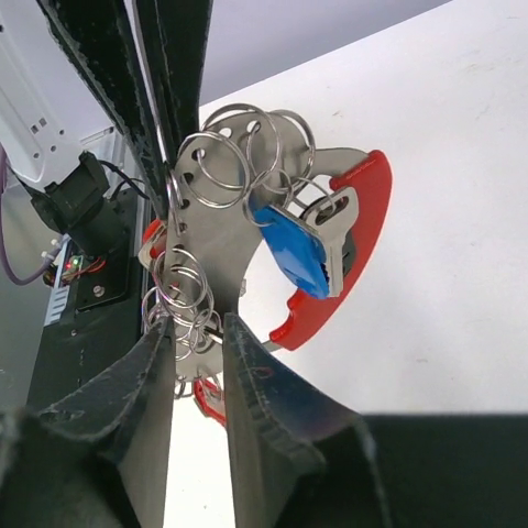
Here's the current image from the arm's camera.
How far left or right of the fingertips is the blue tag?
Right: 3.0 cm.
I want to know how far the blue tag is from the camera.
About 14.7 cm.
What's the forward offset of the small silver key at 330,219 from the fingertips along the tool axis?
About 2.4 cm.
